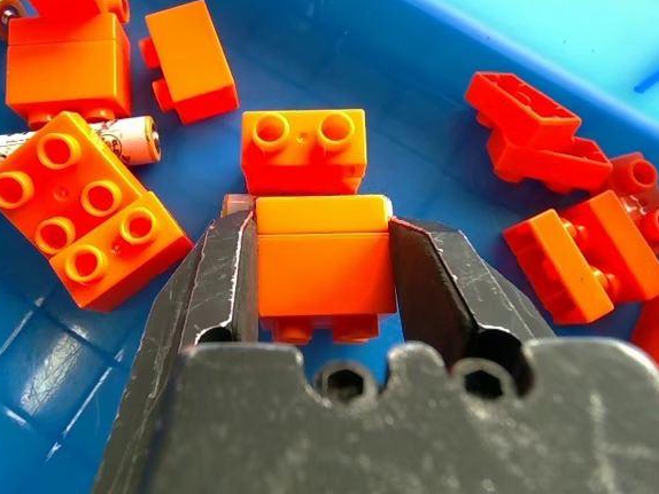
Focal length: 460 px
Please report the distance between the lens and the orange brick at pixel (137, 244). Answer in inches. 4.4
